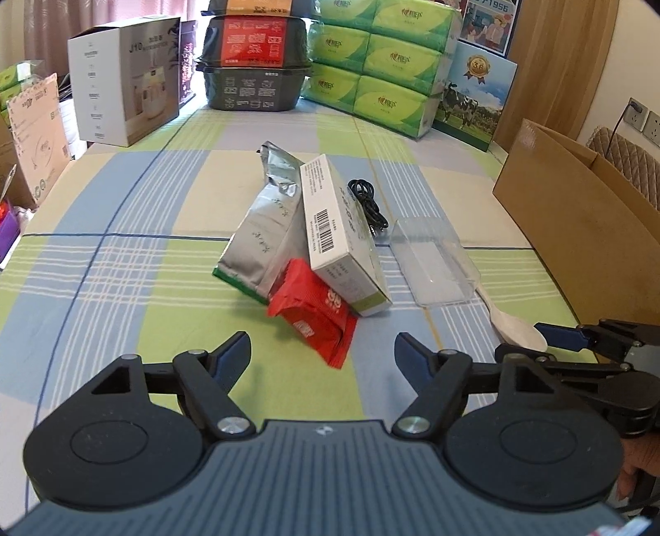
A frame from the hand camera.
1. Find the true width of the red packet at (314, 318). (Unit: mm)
34 mm
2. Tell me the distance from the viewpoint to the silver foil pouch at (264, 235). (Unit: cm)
20.3 cm
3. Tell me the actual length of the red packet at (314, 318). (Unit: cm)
6.5 cm
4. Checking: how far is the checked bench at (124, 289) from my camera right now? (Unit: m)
0.206 m
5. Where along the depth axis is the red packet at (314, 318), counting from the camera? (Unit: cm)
18.6 cm
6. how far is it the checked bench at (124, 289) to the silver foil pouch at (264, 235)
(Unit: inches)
4.9 in
